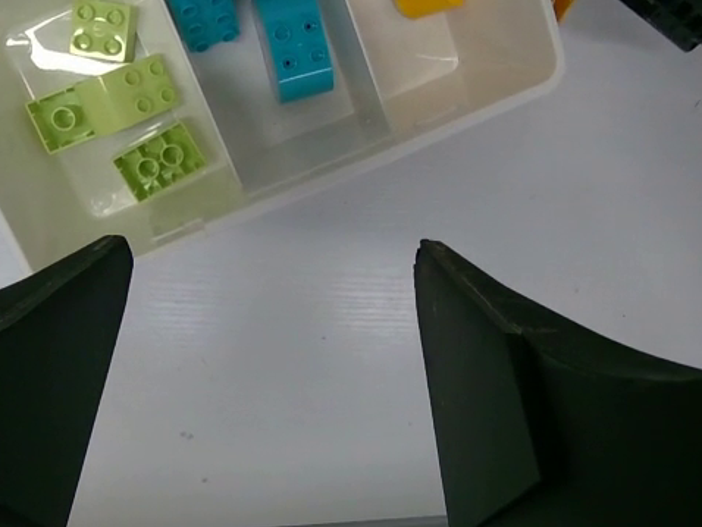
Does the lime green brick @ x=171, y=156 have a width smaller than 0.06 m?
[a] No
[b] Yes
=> [b]
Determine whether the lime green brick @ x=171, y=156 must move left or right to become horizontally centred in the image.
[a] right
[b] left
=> [a]
